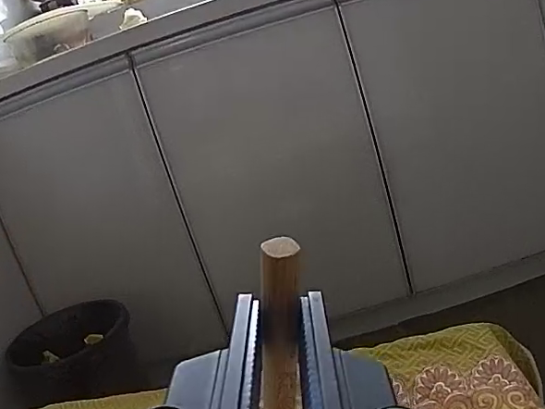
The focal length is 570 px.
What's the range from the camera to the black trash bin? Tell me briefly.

The depth is 87.3 cm.

